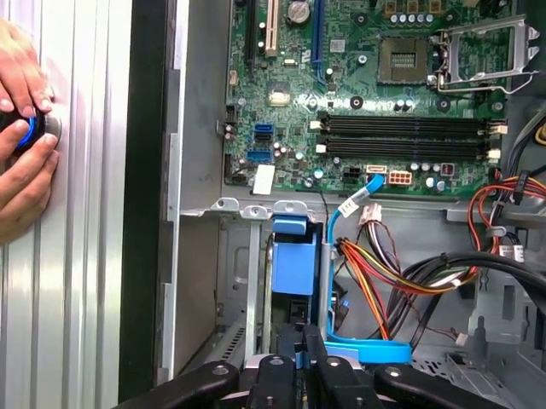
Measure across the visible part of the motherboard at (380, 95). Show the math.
Real size: about 24.4 cm
Edges: (227, 89), (505, 100)
Apparent size = sqrt((505 - 227)^2 + (100 - 89)^2) = 278 px
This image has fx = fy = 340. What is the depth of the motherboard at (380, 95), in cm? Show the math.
Depth = focal length * real size / apparent size = 340 * 24.4 / 278 = 29.8 cm
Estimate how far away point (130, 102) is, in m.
0.166
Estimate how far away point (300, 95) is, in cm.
31.0
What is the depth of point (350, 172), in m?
0.294
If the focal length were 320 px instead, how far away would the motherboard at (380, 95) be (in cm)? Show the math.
Depth = focal length * real size / apparent size = 320 * 24.4 / 278 = 28.1 cm
